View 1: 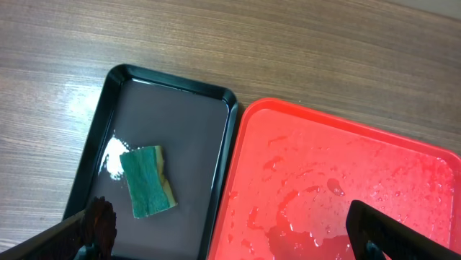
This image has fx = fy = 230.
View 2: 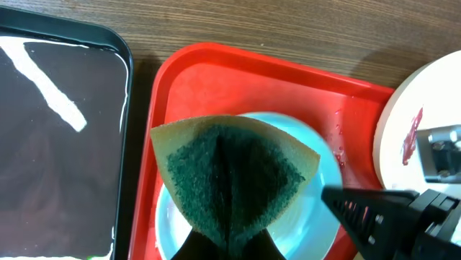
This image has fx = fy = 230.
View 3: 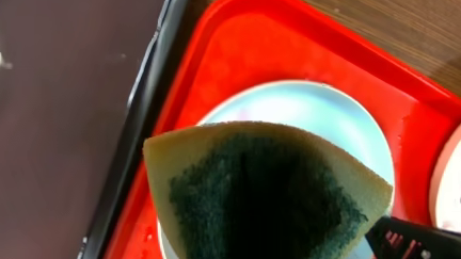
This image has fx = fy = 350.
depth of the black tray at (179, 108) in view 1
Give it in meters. 0.360
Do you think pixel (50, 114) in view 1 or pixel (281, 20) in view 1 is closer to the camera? pixel (50, 114) in view 1
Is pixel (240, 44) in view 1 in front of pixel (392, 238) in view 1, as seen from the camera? no
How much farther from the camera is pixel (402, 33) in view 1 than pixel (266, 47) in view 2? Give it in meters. 0.216
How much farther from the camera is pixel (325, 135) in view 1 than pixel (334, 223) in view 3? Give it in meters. 0.317
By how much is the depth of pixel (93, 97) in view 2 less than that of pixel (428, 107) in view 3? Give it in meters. 0.099
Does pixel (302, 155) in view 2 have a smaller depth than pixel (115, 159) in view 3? yes
